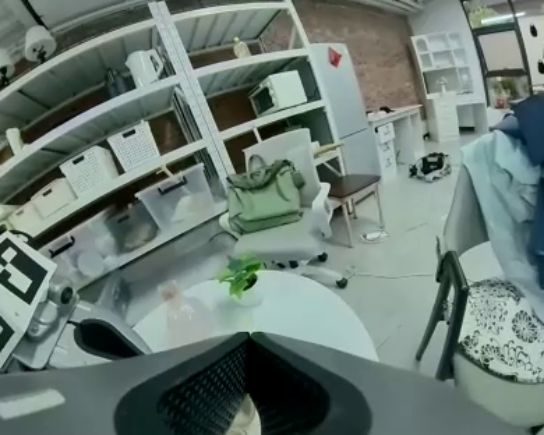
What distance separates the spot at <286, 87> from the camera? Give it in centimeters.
Close to 141.7 cm.

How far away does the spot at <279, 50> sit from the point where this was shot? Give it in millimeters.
1979 mm or so.

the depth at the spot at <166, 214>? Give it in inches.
Its depth is about 45.7 in.

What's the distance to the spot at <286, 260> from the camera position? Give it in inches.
That's 39.3 in.

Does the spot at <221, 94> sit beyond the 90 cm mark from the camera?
Yes

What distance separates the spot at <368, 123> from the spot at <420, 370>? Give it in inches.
My estimate is 80.5 in.

